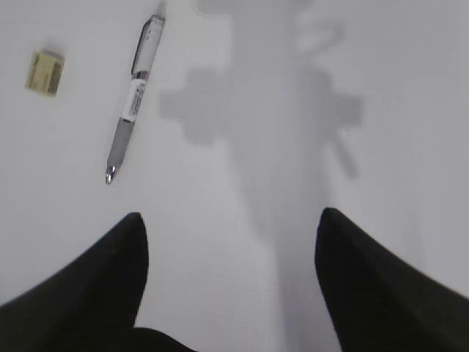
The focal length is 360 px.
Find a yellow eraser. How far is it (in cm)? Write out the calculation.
Location: (46, 69)
Opposite edges: (40, 93), (50, 53)
Size in the image = sqrt((50 - 40)^2 + (93 - 53)^2) = 41 px
True size: about 3.2 cm
Depth = focal length * true size / size in the image = 360 * 3.2 / 41 = 28.1 cm
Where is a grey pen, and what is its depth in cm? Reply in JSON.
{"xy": [152, 31], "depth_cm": 27.9}
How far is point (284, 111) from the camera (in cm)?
26.4
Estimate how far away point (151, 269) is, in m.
0.293
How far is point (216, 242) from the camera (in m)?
0.281
